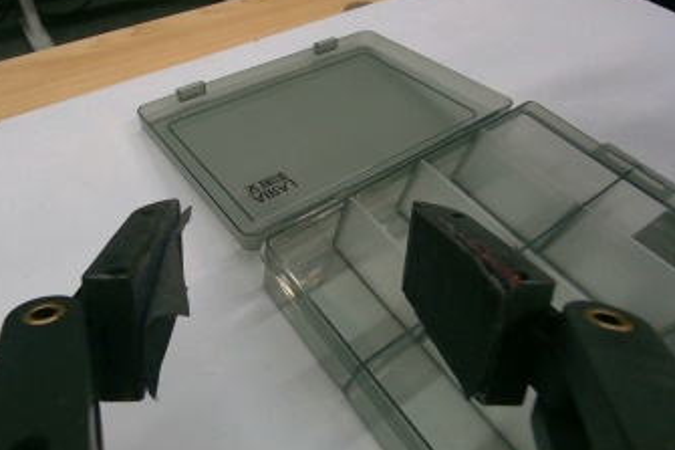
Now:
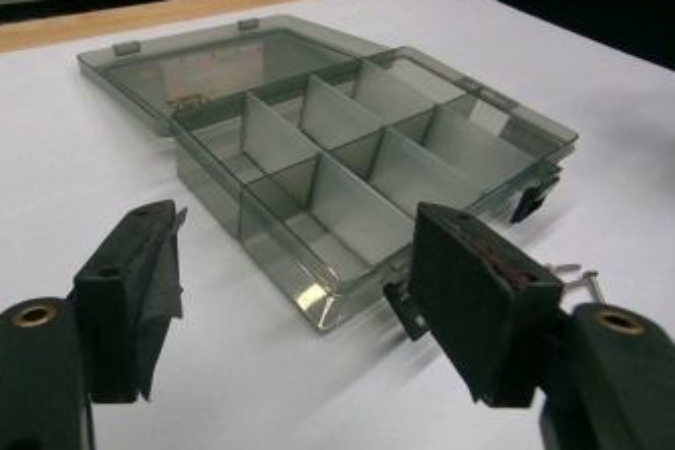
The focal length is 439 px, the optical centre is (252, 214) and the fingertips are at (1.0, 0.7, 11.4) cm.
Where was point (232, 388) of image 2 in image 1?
out of view
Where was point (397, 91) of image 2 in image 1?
[523, 177]
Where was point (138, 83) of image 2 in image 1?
[208, 148]
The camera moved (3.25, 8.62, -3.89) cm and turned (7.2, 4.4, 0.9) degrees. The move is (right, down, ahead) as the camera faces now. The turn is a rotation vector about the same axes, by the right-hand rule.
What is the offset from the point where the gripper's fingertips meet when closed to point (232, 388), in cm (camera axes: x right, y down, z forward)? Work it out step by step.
Same point in image 1: out of view, so can't triangulate
Depth by eye ≈ 16.9 cm
Right of the camera = (x − centre x) × depth ÷ focal length = (232 − 252) × 16.9 ÷ 439 = -0.8 cm
Down from the camera = (y − centre y) × depth ÷ focal length = (388 − 214) × 16.9 ÷ 439 = 6.7 cm
Offset = (right, down, depth) − fingertips = (-0.8, 6.7, 16.9) − (1.0, 0.7, 11.4) = (-1.8, 6.0, 5.5) cm
If I closed now, would that point be between the fingertips? no
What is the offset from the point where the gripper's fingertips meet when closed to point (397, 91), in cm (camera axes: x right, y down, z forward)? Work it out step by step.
Same point in image 1: (523, 177)
Lens distortion: small
Corrected for the turn = (523, 177) rotated by (-7.2, -4.4, -0.9) degrees = (478, 229)
Parallax in y = 229 − 91 = 138 px
Pixels from centre = 229 − 214 = 15 px
Depth = (focal length × move down − pixels from centre × move ahead) ÷ parallax = (439 × 8.62 − 15 × (-3.89)) ÷ 138 = (3784.18 − (-58.35)) ÷ 138 = 3842.53 ÷ 138 = 27.8 cm
Right of the camera = (x − centre x) × depth ÷ focal length = (397 − 252) × 27.8 ÷ 439 = 9.2 cm
Down from the camera = (y − centre y) × depth ÷ focal length = (91 − 214) × 27.8 ÷ 439 = -7.8 cm
Offset = (right, down, depth) − fingertips = (9.2, -7.8, 27.8) − (1.0, 0.7, 11.4) = (8.2, -8.5, 16.4) cm
If I closed now, would that point be between the fingertips? no
